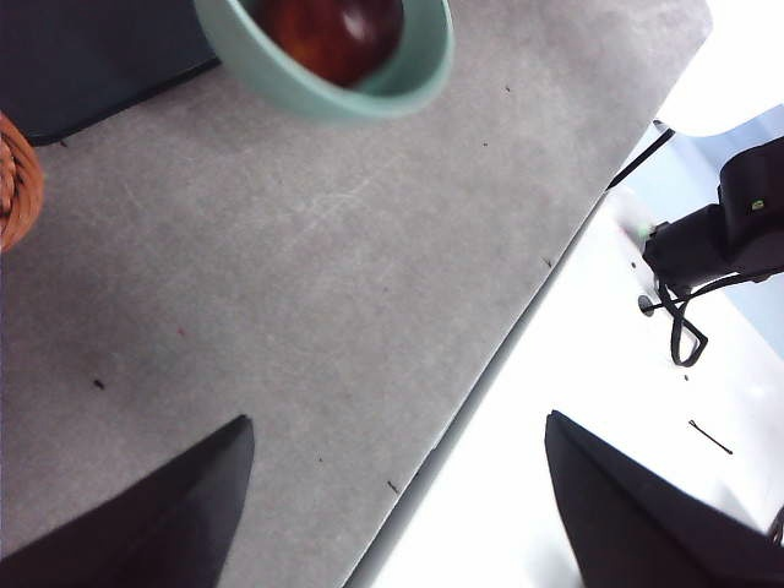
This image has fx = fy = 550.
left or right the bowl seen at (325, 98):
Left
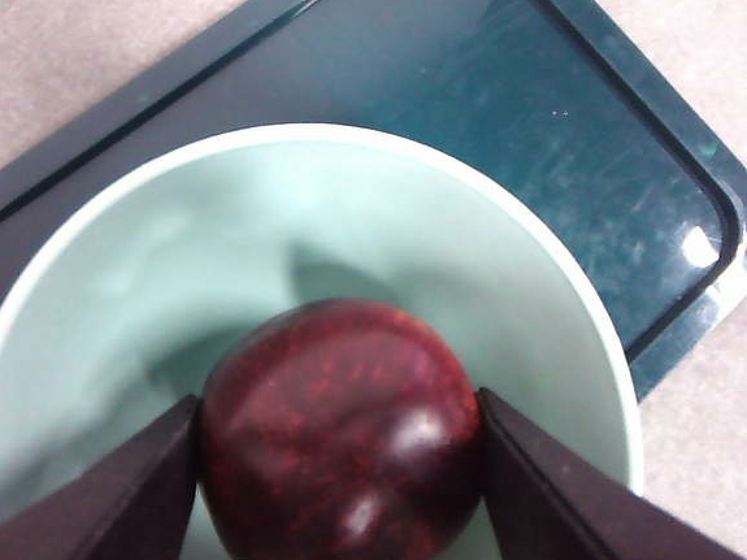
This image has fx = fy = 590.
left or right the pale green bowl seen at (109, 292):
Left
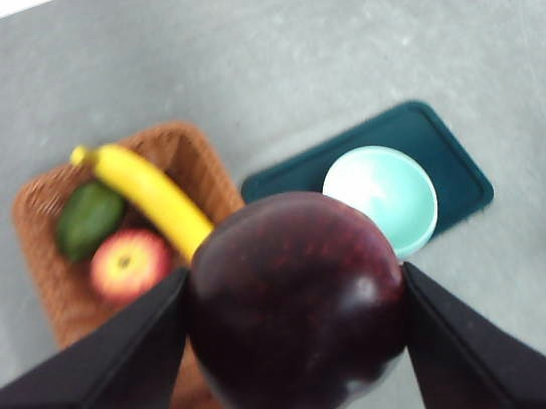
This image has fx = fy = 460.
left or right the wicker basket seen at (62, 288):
Left
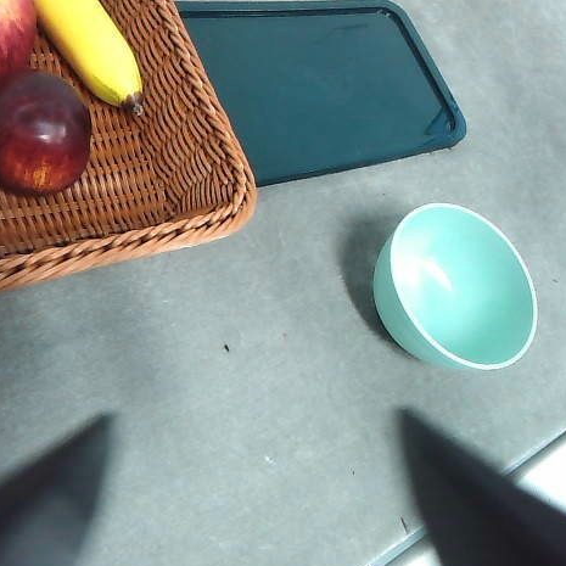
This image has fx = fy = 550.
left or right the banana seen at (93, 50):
Left
